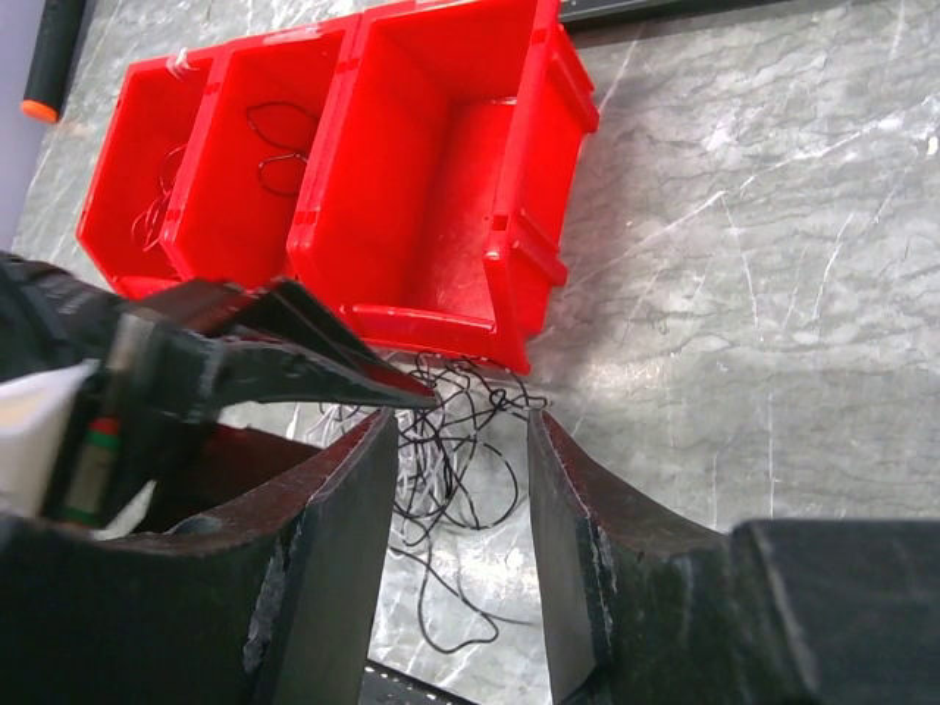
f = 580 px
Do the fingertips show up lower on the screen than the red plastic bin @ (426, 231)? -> yes
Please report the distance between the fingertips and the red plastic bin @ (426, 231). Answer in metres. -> 0.232 m
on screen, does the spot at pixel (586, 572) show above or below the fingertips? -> below
